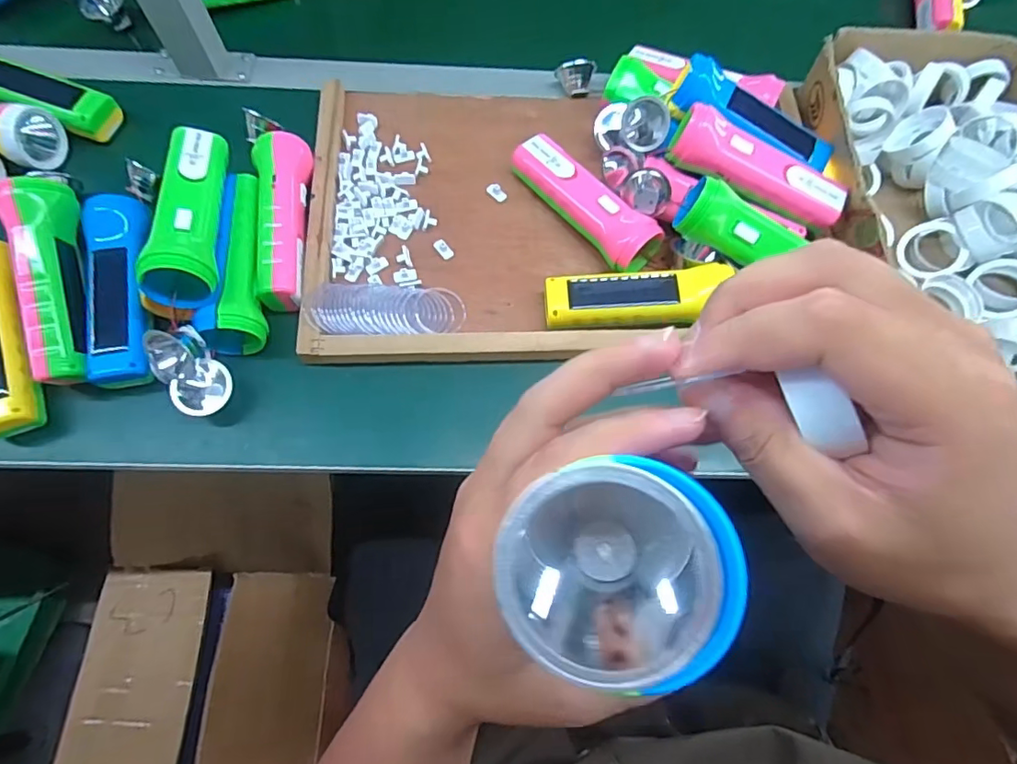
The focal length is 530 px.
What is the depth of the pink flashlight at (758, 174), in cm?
46.1
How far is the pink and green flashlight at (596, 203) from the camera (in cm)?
48.8
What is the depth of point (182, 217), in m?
0.397
